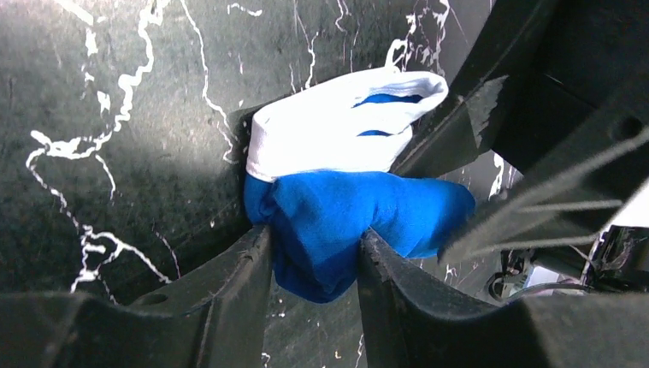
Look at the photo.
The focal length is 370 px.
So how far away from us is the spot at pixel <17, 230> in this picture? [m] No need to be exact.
Its depth is about 0.09 m.
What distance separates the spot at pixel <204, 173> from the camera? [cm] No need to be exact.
13 cm.
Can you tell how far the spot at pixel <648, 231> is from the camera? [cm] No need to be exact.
Maybe 39 cm.
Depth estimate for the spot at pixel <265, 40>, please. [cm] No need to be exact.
Depth: 13 cm.
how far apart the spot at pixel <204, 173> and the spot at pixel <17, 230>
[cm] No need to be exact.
5 cm
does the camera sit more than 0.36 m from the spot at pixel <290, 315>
No.
